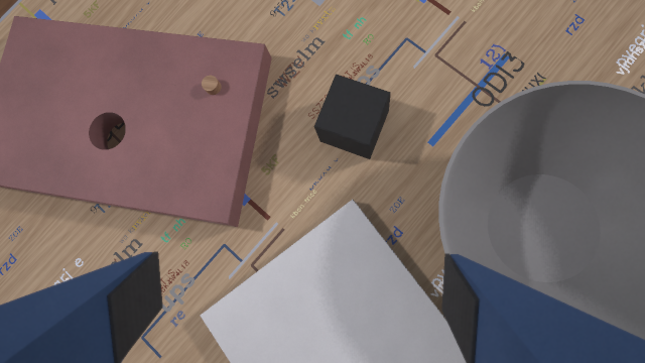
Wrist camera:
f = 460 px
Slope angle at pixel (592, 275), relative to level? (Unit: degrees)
45°
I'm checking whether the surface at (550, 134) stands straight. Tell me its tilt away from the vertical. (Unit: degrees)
37°
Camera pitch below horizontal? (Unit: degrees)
78°
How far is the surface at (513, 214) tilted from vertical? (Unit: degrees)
90°
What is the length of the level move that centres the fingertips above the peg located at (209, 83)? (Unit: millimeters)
146 mm
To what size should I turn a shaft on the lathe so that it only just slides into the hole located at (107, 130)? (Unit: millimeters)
26 mm
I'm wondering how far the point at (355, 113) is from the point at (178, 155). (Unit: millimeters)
118 mm
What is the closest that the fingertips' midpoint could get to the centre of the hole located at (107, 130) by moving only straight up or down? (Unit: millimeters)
180 mm
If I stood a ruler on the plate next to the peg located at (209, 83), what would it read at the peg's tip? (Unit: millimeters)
7 mm
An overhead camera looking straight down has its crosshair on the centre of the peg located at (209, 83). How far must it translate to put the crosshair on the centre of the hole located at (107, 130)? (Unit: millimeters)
77 mm
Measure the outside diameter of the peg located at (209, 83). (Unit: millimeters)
11 mm
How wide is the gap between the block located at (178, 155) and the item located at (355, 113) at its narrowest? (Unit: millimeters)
45 mm
